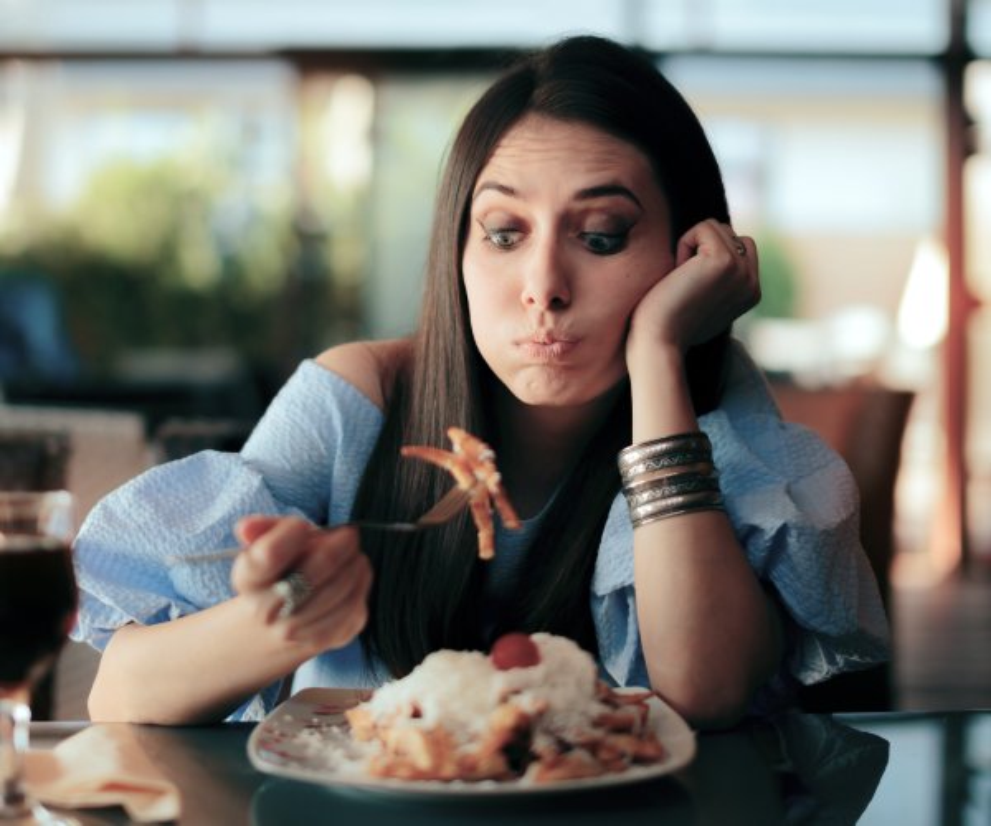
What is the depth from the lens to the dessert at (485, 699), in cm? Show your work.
Edge pixels: (346, 719), (647, 703)
True size parallel to the image plane ≈ 19.3 cm
Size in the image = √((647 − 346)² + (719 − 703)²) = 301 px
Focal length ≈ 1450 px
Depth = focal length × true size / size in the image = 1450 × 19.3 / 301 = 93.0 cm
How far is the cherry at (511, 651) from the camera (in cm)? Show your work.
Edge pixels: (489, 653), (539, 653)
True size parallel to the image plane ≈ 3.4 cm
Size in the image = 539 − 489 = 50 px
Depth = focal length × true size / size in the image = 1450 × 3.4 / 50 = 98.6 cm
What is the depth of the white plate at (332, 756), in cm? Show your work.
Edge pixels: (247, 742), (697, 742)
True size parallel to the image plane ≈ 29.3 cm
Size in the image = 697 − 247 = 450 px
Depth = focal length × true size / size in the image = 1450 × 29.3 / 450 = 94.4 cm
